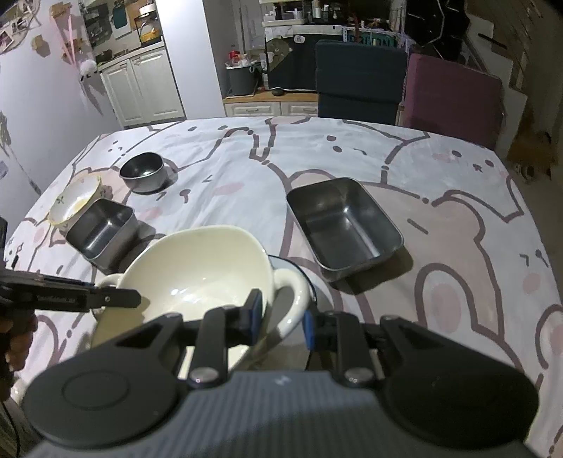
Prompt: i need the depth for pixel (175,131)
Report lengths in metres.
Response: 0.589

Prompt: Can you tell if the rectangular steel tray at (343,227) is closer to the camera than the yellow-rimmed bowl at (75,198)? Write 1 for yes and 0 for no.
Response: 1

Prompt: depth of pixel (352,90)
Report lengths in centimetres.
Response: 97.0

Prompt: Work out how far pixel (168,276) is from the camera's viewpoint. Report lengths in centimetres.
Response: 21.6

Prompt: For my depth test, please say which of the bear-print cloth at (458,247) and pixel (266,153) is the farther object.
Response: pixel (266,153)

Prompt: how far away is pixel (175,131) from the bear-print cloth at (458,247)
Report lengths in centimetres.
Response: 66.0

